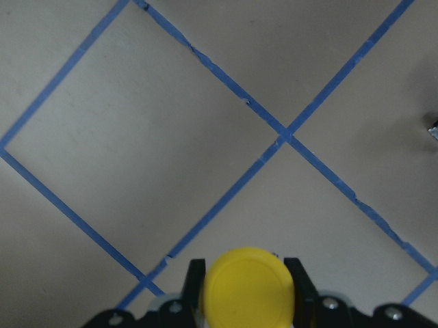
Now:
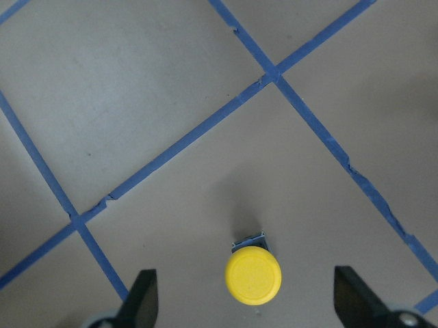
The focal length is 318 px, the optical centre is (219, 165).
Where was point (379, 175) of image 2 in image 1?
[379, 207]
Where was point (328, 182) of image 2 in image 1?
[335, 213]
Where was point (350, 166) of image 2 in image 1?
[356, 199]
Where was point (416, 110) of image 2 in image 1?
[413, 151]
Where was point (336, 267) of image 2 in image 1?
on the gripper
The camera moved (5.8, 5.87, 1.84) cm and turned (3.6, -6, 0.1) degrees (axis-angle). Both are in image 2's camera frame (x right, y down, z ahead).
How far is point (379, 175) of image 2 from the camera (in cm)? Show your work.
In image 1: (379, 207)
Lens distortion: small
Corrected for the turn = (379, 207) rotated by (-3.6, 6, -0.1) degrees = (425, 230)
Disparity in y = 230 - 175 = 55 px
Pixels from centre = 230 - 165 = 65 px
Depth = (focal length * move down - pixels from centre * move ahead) / disparity = (318 * 5.87 - 65 * 1.84) / 55 = (1866.66 - 119.6) / 55 = 1747.06 / 55 = 31.8 cm
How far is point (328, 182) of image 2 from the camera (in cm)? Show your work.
In image 1: (335, 213)
Lens distortion: small
Corrected for the turn = (335, 213) rotated by (-3.6, 6, -0.1) degrees = (376, 236)
Disparity in y = 236 - 182 = 54 px
Pixels from centre = 236 - 165 = 71 px
Depth = (focal length * move down - pixels from centre * move ahead) / disparity = (318 * 5.87 - 71 * 1.84) / 54 = (1866.66 - 130.64) / 54 = 1736.02 / 54 = 32.1 cm
